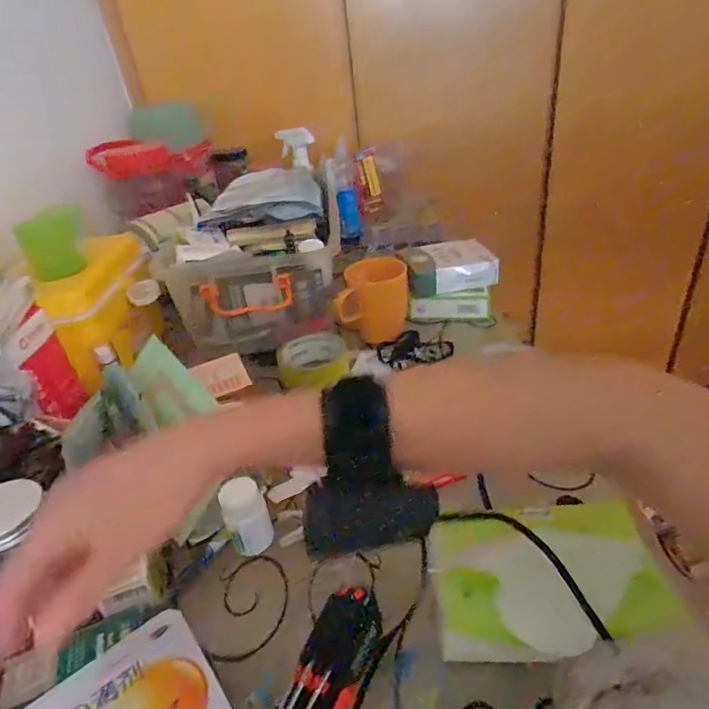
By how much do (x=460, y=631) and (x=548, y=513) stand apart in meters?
0.101

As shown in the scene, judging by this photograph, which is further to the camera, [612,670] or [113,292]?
[113,292]

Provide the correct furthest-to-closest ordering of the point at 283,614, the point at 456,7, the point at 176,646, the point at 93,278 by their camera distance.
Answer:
the point at 456,7 > the point at 93,278 > the point at 283,614 > the point at 176,646

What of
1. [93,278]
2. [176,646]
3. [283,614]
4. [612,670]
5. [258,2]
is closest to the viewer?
[612,670]

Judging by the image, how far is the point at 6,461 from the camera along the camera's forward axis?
44.4cm

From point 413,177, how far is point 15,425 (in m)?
0.971

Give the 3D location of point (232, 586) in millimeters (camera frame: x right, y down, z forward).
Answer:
(-101, 191, 405)

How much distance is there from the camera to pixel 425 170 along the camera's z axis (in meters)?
1.138

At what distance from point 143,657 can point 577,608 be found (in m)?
0.278

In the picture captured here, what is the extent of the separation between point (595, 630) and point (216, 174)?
1185mm

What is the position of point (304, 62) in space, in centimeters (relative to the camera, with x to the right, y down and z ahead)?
(-12.5, -72.6, 122.1)

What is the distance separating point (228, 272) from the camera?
24.02 inches

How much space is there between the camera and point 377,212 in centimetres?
115.6

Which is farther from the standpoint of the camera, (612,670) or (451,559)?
(451,559)

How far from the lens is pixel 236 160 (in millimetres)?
1195

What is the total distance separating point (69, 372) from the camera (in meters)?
0.593

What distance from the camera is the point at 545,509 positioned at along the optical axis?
35.3cm

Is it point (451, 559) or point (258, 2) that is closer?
point (451, 559)

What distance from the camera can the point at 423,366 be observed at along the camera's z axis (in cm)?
62.5

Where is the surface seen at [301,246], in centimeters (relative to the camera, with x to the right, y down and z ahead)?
(-6.7, -13.8, 62.3)

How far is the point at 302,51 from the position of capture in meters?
1.206

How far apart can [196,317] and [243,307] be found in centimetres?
6.9

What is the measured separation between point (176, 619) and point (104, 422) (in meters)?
0.222
